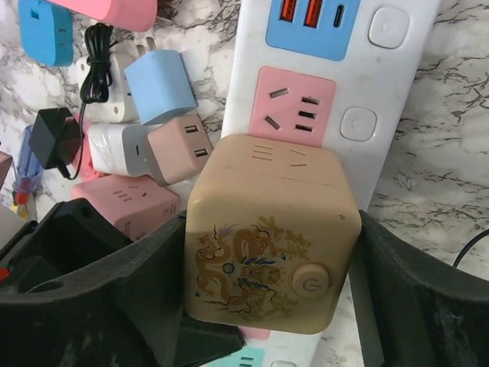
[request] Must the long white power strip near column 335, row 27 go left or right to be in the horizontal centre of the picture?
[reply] left
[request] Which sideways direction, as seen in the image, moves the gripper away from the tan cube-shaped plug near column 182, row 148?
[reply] right
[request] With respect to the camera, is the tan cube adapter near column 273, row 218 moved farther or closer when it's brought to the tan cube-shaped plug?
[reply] farther
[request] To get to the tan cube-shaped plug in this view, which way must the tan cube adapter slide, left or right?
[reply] left
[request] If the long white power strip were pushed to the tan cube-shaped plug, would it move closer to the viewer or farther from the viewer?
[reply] farther
